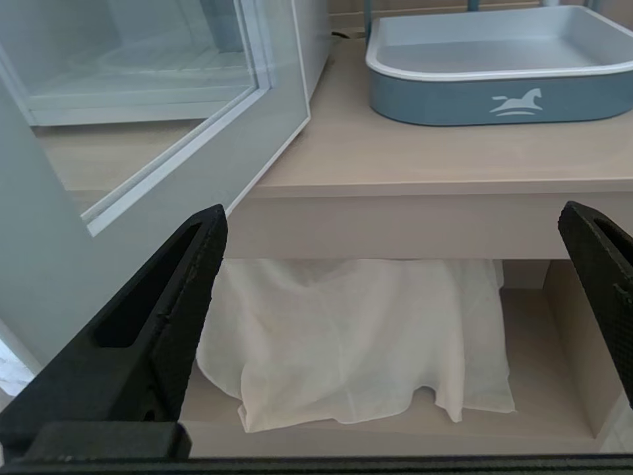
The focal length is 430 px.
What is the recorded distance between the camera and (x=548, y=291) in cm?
84.9

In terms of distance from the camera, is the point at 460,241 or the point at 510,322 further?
the point at 510,322

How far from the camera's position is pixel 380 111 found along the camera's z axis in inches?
21.00

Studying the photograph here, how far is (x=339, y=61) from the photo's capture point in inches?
28.55

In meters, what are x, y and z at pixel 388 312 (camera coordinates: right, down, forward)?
(0.109, 0.112, 0.639)

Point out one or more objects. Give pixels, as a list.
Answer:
- blue-grey tray [511,65]

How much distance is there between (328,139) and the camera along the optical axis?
50.0 cm

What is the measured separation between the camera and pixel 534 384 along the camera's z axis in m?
0.737

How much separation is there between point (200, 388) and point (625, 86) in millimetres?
820

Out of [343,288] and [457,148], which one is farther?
[343,288]

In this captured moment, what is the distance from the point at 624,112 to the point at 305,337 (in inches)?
21.25

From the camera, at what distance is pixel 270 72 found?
438 mm

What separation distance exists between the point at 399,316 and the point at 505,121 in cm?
31.9

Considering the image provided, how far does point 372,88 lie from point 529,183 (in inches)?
9.47

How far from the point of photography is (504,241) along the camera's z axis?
0.436m

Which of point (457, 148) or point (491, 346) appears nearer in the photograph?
point (457, 148)

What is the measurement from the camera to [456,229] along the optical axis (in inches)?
17.13

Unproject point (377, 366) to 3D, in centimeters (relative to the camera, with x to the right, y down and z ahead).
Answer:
(10.1, 21.0, 69.6)
